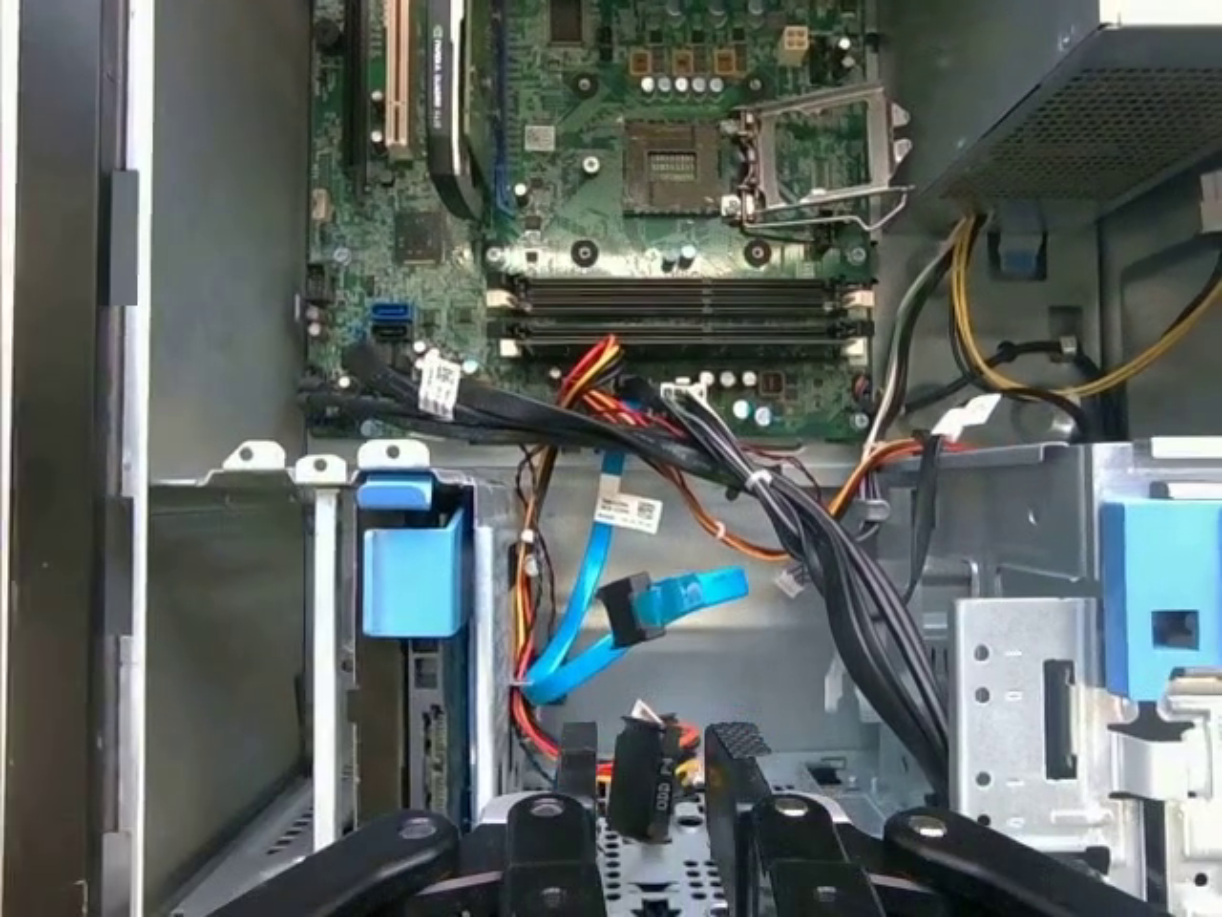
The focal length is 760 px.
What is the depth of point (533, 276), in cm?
32.6
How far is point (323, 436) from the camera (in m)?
0.33
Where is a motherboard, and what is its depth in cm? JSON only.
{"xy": [548, 176], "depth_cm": 32.9}
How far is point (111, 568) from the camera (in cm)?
17.1
